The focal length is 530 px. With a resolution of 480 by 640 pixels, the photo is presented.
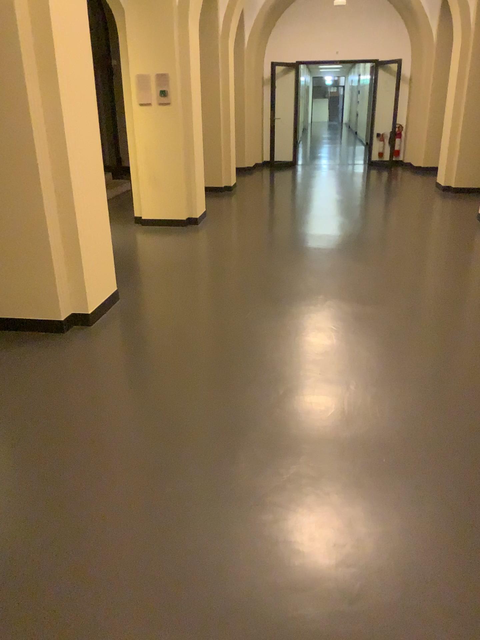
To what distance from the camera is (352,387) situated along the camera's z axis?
9.15ft

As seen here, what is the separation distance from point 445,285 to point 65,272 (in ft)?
9.56

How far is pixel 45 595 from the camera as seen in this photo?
1630 mm

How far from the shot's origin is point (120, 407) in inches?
103

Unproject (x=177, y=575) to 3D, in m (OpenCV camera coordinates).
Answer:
(-0.20, 0.84, 1.69)

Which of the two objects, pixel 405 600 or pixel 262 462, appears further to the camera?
pixel 262 462

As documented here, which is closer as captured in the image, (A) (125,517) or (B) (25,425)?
(A) (125,517)

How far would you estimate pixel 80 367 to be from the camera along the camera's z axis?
301 centimetres

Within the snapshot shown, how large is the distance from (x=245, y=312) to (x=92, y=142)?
5.09 ft

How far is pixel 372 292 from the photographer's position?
4152mm

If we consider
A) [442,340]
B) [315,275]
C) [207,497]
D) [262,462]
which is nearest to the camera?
[207,497]

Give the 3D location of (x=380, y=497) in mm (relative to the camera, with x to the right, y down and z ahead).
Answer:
(536, 702, 2012)

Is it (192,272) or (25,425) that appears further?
(192,272)

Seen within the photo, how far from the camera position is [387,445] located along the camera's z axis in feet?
7.61

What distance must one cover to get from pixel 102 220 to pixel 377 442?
8.01 ft

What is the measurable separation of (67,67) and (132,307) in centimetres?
162

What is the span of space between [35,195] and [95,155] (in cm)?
58

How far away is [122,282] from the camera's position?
4.43m

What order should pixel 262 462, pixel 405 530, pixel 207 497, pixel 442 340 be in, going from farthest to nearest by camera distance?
pixel 442 340
pixel 262 462
pixel 207 497
pixel 405 530

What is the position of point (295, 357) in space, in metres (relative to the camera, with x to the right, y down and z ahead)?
(0.33, 0.26, 3.11)

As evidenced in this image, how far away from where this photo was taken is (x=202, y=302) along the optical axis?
13.0 ft

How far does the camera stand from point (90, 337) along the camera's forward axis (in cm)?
339

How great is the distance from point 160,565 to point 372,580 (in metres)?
0.68
